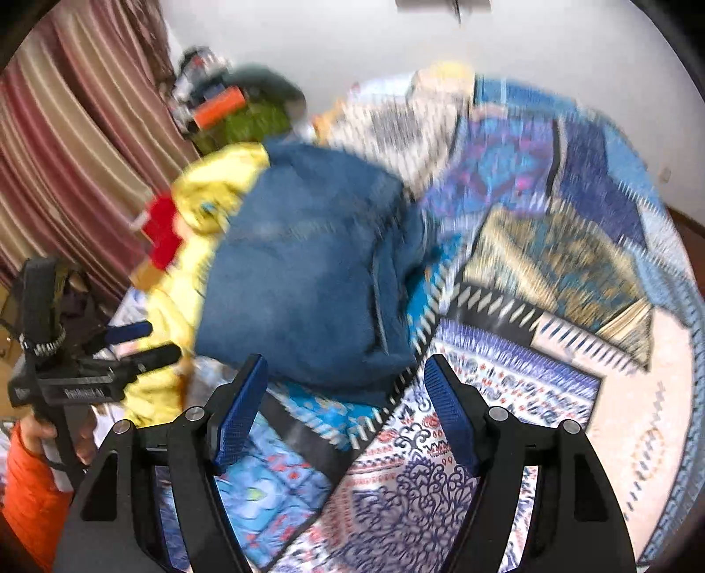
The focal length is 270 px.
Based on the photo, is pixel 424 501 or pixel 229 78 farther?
pixel 229 78

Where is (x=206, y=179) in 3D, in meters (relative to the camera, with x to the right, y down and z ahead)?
(-0.215, -0.177, 0.361)

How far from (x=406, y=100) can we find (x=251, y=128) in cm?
115.3

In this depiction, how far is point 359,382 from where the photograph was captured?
162mm

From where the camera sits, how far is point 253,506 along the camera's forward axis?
0.419ft

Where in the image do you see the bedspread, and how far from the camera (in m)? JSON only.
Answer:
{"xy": [529, 397], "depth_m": 0.123}

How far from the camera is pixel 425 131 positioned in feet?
1.276

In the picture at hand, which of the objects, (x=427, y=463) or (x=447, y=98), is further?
(x=447, y=98)

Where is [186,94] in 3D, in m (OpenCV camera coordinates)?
(-0.799, -1.002, 0.928)

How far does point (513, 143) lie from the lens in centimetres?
29.1

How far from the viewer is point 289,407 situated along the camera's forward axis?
0.557 ft

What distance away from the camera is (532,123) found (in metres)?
0.287

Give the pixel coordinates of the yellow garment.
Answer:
[185, 282]

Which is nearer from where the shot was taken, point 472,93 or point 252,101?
point 472,93

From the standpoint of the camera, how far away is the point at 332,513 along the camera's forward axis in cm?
11.6

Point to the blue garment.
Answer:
(309, 273)

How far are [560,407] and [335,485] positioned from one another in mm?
140

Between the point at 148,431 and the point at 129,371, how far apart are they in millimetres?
111

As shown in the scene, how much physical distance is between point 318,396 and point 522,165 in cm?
34.6

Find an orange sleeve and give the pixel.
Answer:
(27,485)

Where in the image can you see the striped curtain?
(66, 154)

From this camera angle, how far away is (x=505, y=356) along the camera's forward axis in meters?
0.143
